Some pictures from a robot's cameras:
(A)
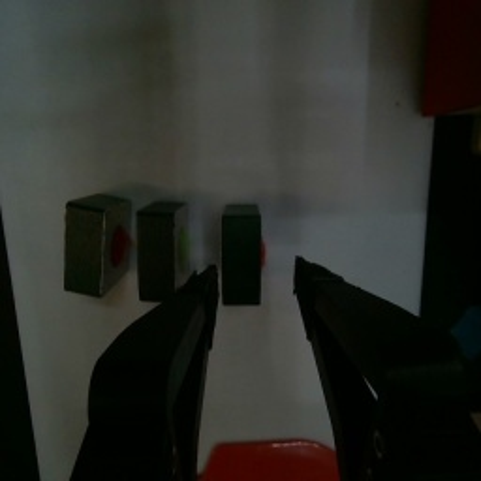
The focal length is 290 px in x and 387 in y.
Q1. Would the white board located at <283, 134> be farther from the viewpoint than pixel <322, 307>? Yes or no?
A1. Yes

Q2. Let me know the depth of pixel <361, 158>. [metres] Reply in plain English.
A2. It's roughly 0.179 m from the lens.

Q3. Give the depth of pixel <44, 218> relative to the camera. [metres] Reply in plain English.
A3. Pixel <44, 218> sits about 0.191 m away.

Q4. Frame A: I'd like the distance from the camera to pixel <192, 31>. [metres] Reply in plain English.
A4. Roughly 0.170 m.

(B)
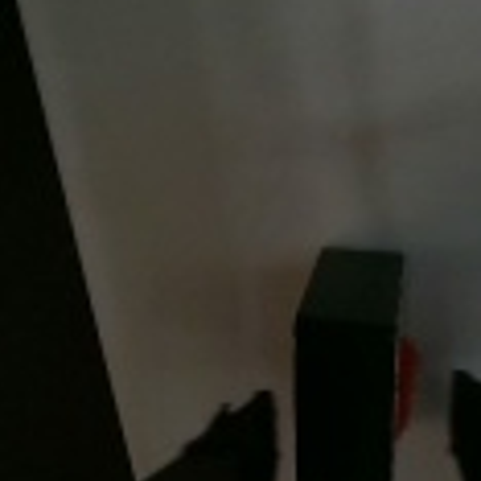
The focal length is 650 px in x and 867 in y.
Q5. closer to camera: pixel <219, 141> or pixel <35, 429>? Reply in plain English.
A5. It looks like pixel <219, 141> is nearer.

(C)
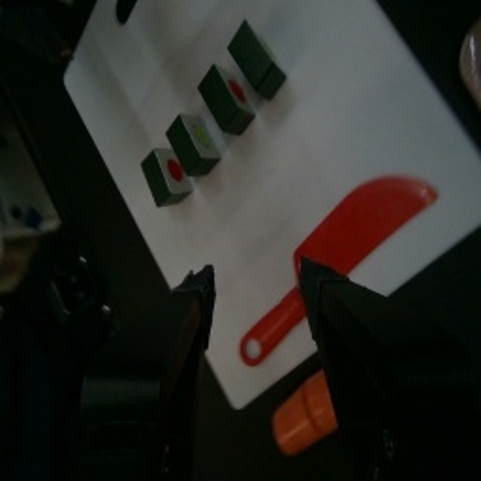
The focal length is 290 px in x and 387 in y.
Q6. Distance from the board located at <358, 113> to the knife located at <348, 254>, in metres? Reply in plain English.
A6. About 0.086 m apart.

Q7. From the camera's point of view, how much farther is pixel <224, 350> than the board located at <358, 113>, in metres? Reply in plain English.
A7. 0.072 m farther.

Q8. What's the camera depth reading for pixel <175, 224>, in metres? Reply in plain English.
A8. Pixel <175, 224> sits about 0.306 m away.

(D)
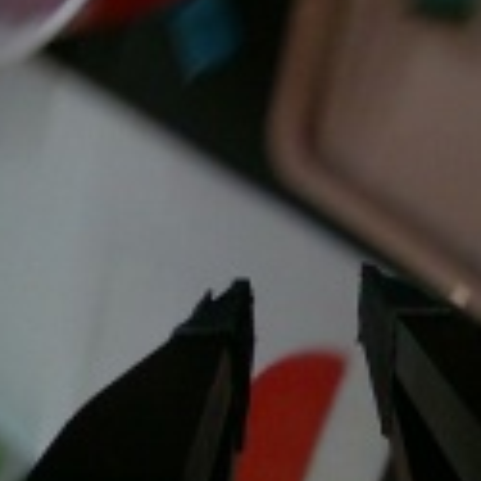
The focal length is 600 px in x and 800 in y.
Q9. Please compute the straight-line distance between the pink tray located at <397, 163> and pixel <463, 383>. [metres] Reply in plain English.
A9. About 0.160 m.

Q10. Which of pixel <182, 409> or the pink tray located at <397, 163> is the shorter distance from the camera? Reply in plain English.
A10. Pixel <182, 409>, by the look of it.

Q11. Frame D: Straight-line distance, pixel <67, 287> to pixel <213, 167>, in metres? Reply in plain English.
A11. Somewhere around 0.099 m.

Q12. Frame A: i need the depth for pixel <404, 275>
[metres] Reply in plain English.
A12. About 0.190 m.

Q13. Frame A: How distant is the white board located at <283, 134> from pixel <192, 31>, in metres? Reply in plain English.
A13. approx 0.069 m

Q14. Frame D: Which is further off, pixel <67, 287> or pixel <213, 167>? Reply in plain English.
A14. Probably pixel <67, 287>.

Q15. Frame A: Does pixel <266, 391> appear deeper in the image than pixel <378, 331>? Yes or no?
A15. Yes

